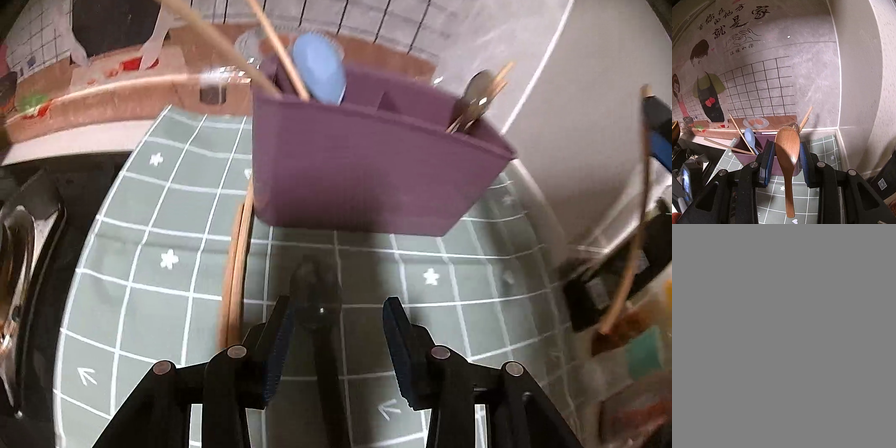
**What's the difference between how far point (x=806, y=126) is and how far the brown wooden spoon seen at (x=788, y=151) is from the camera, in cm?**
26.5 centimeters

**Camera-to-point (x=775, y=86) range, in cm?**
32.6 centimeters

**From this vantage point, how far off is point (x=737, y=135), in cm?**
45.2 centimeters

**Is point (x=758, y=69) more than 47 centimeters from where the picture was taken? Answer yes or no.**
No

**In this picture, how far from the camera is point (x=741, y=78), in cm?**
33.2 centimeters

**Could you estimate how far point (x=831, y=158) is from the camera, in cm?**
28.1 centimeters

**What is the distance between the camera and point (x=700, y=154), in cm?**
39.3 centimeters

